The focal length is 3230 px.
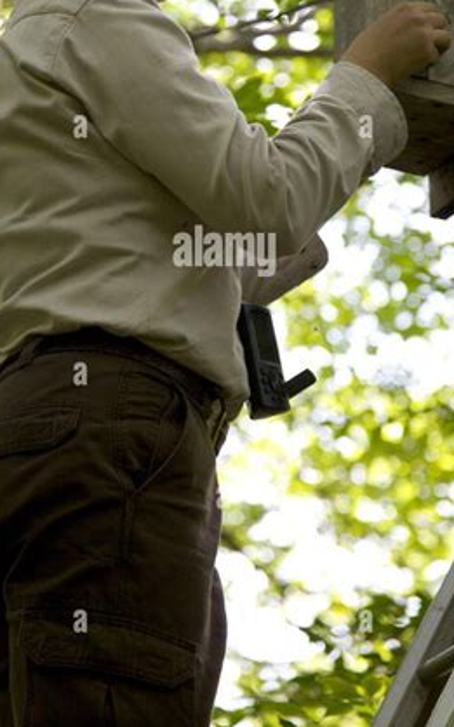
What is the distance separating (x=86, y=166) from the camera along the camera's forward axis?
15.0ft

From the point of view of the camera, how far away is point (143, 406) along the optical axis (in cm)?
428

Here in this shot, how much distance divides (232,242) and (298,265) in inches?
39.6

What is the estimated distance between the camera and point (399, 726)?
4798 millimetres

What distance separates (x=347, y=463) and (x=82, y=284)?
13.9 metres

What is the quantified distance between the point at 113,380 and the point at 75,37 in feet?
1.99

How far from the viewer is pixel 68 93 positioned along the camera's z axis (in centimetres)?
461

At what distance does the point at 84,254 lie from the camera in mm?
4431

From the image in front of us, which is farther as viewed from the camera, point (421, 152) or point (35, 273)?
point (421, 152)

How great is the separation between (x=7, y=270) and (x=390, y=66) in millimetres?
875

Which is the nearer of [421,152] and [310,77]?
[421,152]

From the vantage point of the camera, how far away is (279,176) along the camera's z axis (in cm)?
448

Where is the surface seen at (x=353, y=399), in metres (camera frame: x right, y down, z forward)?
(0.70, 0.20, 17.87)

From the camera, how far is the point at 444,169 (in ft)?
18.9

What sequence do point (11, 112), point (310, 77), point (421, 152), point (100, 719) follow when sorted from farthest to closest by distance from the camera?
point (310, 77)
point (421, 152)
point (11, 112)
point (100, 719)

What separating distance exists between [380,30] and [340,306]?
516 inches

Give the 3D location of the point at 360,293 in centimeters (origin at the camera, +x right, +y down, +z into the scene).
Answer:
(76, -40, 1820)

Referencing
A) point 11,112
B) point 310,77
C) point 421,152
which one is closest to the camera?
point 11,112

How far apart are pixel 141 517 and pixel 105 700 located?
0.30 metres

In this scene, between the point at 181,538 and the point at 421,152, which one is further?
the point at 421,152

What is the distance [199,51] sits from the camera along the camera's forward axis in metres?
14.1

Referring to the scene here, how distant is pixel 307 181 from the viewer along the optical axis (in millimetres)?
4574

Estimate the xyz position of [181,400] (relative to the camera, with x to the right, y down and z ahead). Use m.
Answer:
(-0.06, 0.05, 4.38)
